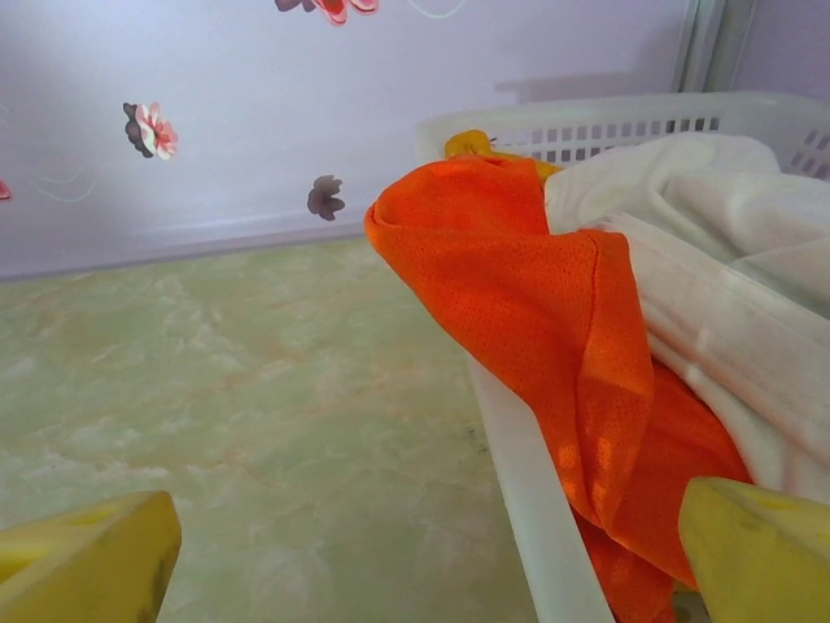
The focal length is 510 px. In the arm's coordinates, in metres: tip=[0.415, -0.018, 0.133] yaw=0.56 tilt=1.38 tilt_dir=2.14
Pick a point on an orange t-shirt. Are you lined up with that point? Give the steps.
Orange t-shirt: pixel (544, 299)
Spot straight below the gripper: below the picture
Offset right in the picture ≈ 0.032 m
Offset up in the picture ≈ 0.051 m
Picture right, in the arm's axes = (cos(yaw), sin(yaw)) = (cos(0.56), sin(0.56)) = (0.847, 0.531)
Picture up, in the arm's axes = (-sin(yaw), cos(yaw)) = (-0.531, 0.847)
Move = offset right * picture right + offset up * picture up = 0.032 * (0.847, 0.531) + 0.051 * (-0.531, 0.847) = (0.000, 0.060) m
Target = tip + move = (0.415, -0.018) + (0.000, 0.060) = (0.415, 0.042) m
Length of the move = sqrt(0.000^2 + 0.060^2) = 0.060 m
Lined up (within 0.02 m)? 0.060 >= 0.02, so no
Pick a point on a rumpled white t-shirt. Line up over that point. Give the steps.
Rumpled white t-shirt: pixel (702, 258)
Spot straight below the gripper: below the picture
Offset right in the picture ≈ 0.104 m
Offset up in the picture ≈ 0.108 m
Picture right, in the arm's axes = (cos(yaw), sin(yaw)) = (cos(0.56), sin(0.56)) = (0.847, 0.531)
Picture up, in the arm's axes = (-sin(yaw), cos(yaw)) = (-0.531, 0.847)
Move = offset right * picture right + offset up * picture up = 0.104 * (0.847, 0.531) + 0.108 * (-0.531, 0.847) = (0.031, 0.147) m
Target = tip + move = (0.415, -0.018) + (0.031, 0.147) = (0.446, 0.129) m
Length of the move = sqrt(0.031^2 + 0.147^2) = 0.150 m
Lined up before moving (within 0.02 m)? 0.150 >= 0.02, so no
